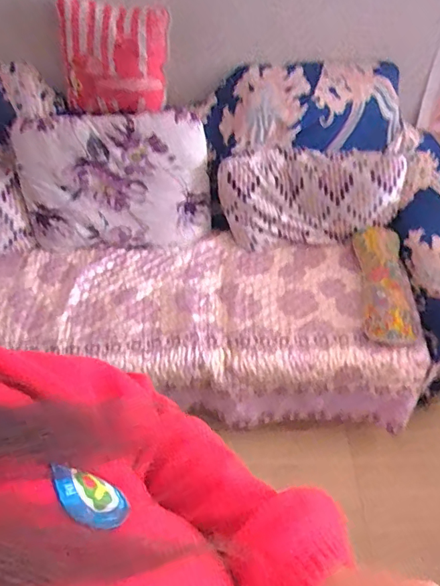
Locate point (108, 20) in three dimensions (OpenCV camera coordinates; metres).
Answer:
(-0.327, -0.802, 1.386)

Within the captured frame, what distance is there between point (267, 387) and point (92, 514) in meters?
1.17

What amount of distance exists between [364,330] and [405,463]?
0.53m

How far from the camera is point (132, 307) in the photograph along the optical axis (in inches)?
58.14

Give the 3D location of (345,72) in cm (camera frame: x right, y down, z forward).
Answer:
(41.1, -72.0, 154.1)

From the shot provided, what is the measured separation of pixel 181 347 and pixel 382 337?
1.879ft

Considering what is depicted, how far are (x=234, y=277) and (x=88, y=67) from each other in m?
0.80

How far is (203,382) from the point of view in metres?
1.36

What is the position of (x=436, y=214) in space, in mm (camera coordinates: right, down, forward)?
(709, -257, 1548)

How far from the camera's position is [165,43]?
141.4 centimetres

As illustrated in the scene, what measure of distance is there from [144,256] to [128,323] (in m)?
0.29

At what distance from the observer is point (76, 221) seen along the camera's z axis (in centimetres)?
151.4

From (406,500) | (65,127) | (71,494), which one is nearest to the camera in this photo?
(71,494)

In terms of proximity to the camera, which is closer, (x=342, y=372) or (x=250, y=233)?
(x=342, y=372)

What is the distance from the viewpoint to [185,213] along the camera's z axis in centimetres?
158.1

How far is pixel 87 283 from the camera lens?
1.52m

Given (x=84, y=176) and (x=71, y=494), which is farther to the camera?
(x=84, y=176)

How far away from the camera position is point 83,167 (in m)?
1.43

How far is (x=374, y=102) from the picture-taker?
1.58 metres

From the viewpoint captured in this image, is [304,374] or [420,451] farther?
[420,451]

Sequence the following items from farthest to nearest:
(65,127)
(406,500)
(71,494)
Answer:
(406,500)
(65,127)
(71,494)

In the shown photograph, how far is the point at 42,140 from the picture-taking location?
1.39m

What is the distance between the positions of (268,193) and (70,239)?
0.67 metres
